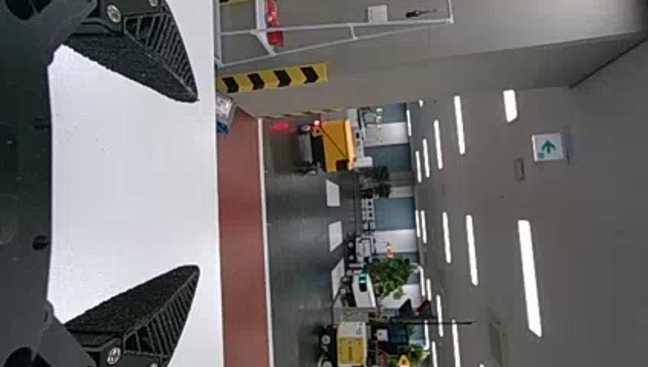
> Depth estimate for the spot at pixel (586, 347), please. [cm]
277.1
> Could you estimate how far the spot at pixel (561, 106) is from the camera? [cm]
285.0
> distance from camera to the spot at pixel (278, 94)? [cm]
249.8
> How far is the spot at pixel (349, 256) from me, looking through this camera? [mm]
9555
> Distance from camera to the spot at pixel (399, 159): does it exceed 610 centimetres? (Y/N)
Y
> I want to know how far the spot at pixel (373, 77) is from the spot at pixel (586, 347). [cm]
285.9
